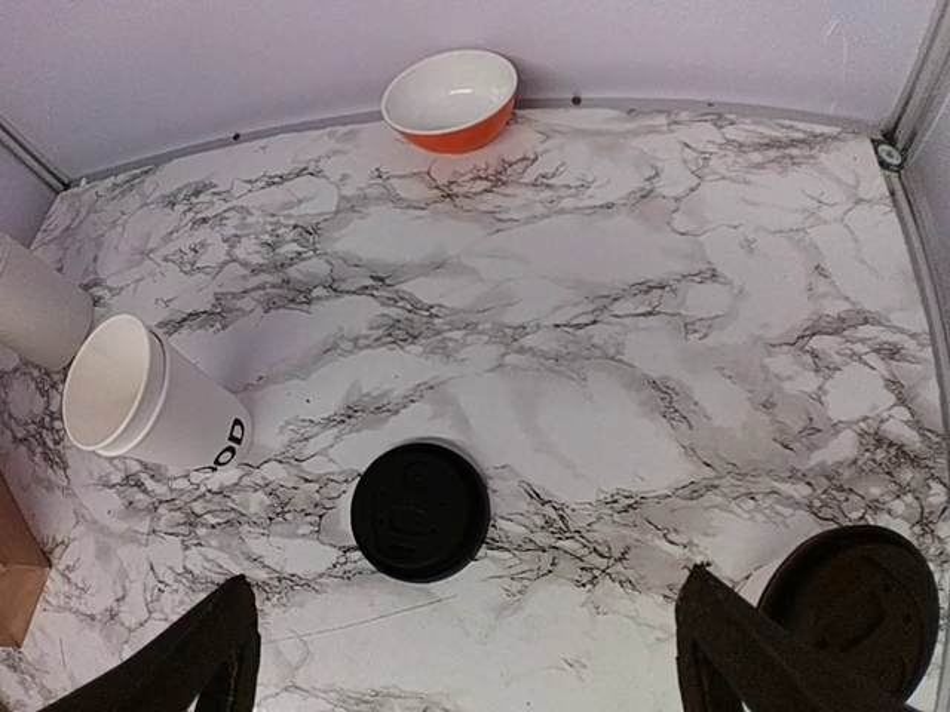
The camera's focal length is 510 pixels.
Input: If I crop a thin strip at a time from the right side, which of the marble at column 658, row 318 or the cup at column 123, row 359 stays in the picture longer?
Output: The cup.
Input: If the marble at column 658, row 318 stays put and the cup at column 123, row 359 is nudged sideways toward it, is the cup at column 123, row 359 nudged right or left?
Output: Right.
